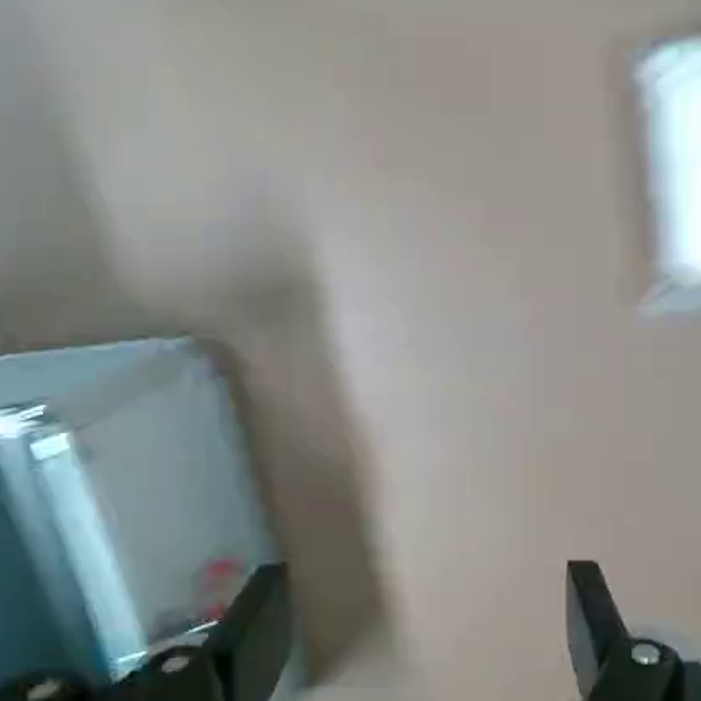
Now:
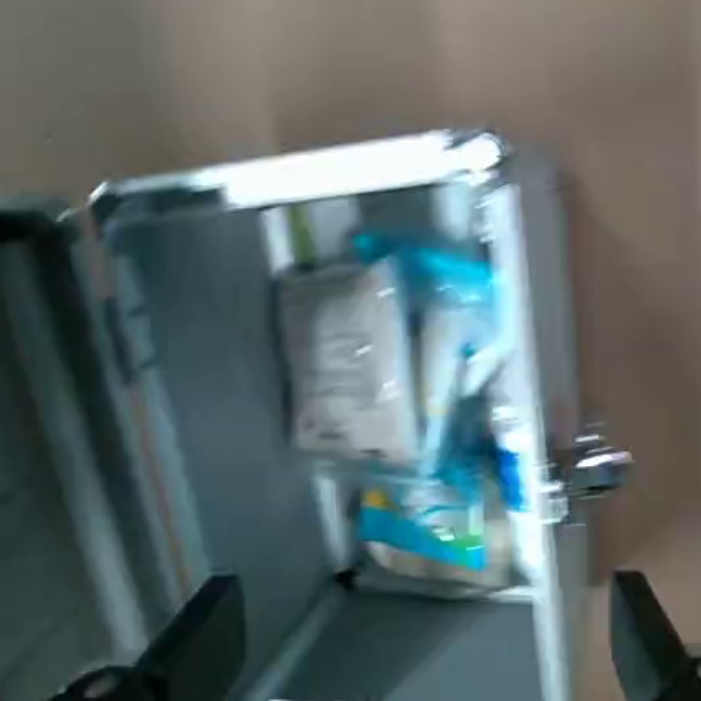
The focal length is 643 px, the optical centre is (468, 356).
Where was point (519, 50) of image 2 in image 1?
[178, 253]
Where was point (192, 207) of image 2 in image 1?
out of view
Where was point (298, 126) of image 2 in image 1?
[7, 305]
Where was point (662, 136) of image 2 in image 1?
[300, 326]
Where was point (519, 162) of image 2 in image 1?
[100, 411]
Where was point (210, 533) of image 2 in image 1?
out of view
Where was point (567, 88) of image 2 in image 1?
[220, 285]
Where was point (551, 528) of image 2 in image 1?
hidden
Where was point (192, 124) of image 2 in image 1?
out of view
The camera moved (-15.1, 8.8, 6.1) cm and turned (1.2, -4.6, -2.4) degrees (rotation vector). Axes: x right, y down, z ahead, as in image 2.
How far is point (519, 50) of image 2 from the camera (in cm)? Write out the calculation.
Same point in image 1: (178, 253)
Lens distortion: small
Without the rotation = (178, 253) rotated by (-1.2, 4.6, 2.4) degrees = (243, 259)
Parallax in x = 243 - 519 = -276 px
Pixels from centre = 243 - 468 = -225 px
Depth = (focal length * move right - pixels from centre * move ahead) / parallax = (643 * (-15.1) - (-225) * 6.1) / (-276) = (-9709.3 - (-1372.5)) / (-276) = -8336.8 / (-276) = 30.2 cm
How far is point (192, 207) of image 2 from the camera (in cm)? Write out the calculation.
Same point in image 1: out of view, so can't triangulate
Depth: about 23.8 cm
